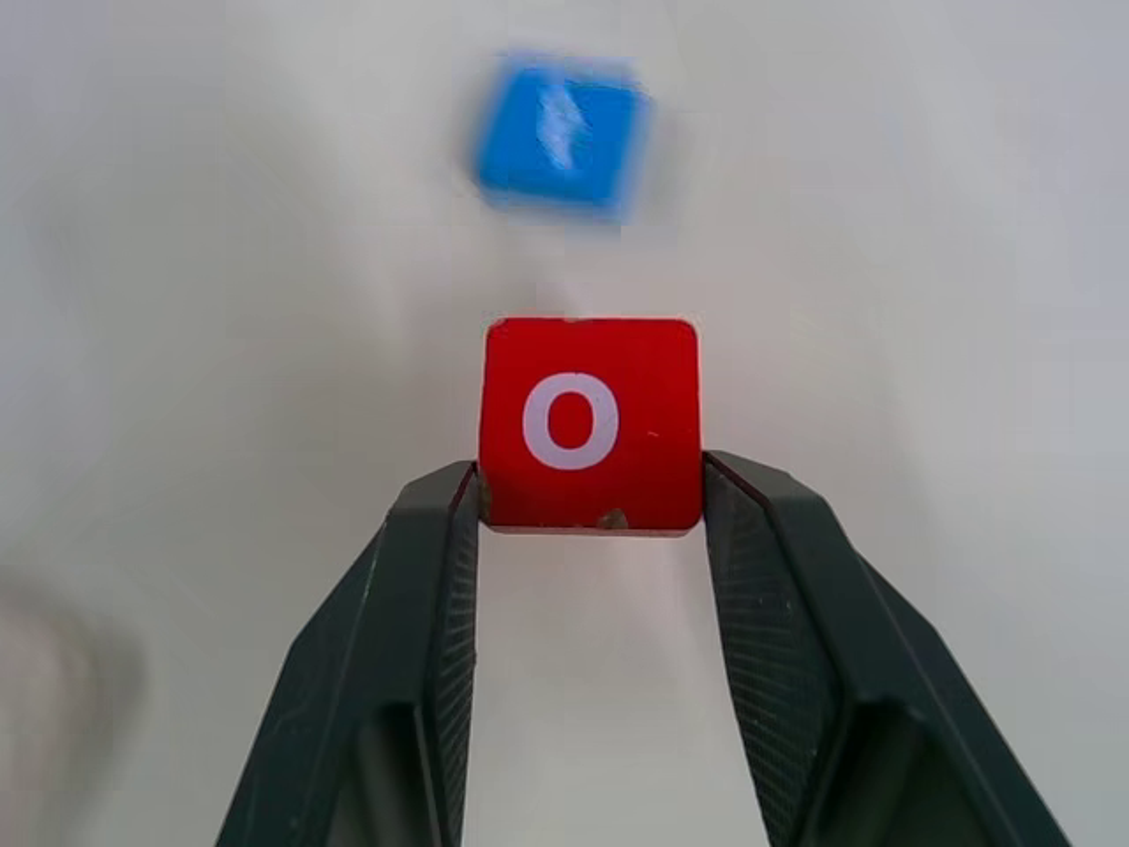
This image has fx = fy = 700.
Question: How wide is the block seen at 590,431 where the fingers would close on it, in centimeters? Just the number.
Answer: 3.2

